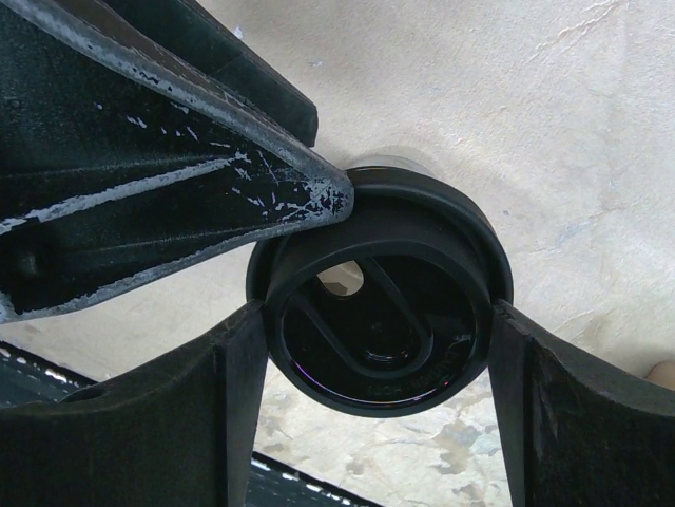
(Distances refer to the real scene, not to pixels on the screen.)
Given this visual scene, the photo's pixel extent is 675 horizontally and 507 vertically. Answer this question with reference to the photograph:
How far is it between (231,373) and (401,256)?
54mm

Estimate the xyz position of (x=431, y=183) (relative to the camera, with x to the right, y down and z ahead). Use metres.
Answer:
(0.028, -0.020, 0.133)

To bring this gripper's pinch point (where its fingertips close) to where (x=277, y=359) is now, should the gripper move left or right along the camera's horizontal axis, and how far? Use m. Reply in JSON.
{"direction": "left", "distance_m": 0.031}

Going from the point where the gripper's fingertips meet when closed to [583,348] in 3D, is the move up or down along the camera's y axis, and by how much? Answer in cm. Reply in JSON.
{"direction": "down", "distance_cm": 3.8}

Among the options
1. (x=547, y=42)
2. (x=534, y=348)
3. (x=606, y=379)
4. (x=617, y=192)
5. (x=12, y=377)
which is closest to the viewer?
(x=606, y=379)

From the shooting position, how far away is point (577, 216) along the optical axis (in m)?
0.223

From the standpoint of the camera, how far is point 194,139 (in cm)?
9.9

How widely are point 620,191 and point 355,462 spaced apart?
0.775ft

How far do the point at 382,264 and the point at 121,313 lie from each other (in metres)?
0.208

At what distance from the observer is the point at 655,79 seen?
0.635 feet

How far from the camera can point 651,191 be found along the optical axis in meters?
0.213

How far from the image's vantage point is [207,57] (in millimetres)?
130

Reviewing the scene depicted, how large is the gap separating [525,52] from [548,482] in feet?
0.588

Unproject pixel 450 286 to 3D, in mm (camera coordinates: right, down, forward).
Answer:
(33, 10, 131)

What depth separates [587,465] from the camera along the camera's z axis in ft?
0.232

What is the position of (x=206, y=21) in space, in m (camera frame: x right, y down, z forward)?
(-0.034, -0.061, 0.125)

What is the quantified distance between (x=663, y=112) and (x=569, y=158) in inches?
1.82

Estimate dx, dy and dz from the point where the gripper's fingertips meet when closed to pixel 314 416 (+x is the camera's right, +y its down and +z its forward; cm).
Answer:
(-2.8, 8.8, 14.9)

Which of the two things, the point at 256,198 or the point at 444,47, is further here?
the point at 444,47

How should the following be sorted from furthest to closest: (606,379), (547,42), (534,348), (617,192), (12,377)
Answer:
(12,377) > (617,192) > (547,42) > (534,348) > (606,379)

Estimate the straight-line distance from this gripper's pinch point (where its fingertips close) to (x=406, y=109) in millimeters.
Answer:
109

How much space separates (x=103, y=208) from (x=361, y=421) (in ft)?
0.771

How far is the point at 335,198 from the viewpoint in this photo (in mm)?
118

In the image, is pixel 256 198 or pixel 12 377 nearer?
pixel 256 198

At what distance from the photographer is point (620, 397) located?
0.217ft

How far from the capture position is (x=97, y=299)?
0.346 ft

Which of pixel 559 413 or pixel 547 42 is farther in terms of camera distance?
pixel 547 42
